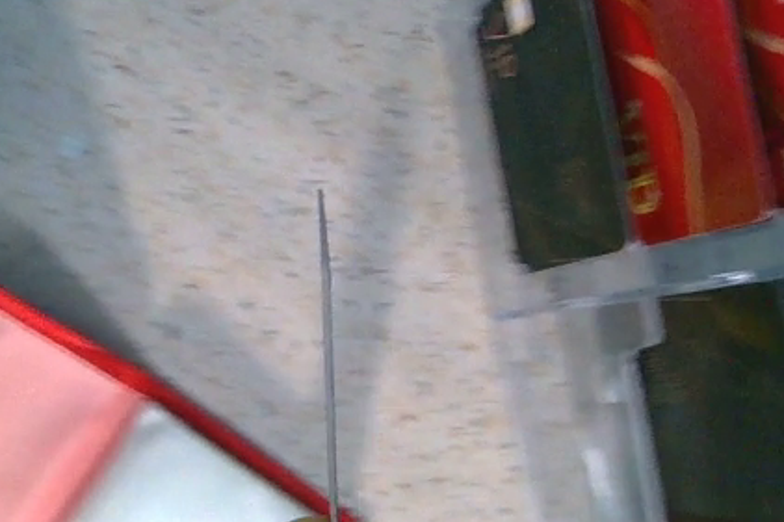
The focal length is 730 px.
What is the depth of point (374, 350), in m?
0.235
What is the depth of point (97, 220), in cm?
24.4
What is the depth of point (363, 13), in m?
0.242
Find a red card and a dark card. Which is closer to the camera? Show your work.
Red card: pixel (701, 181), depth ≈ 17.1 cm
Dark card: pixel (539, 41), depth ≈ 20.4 cm
Depths: 17.1 < 20.4
Closer: red card
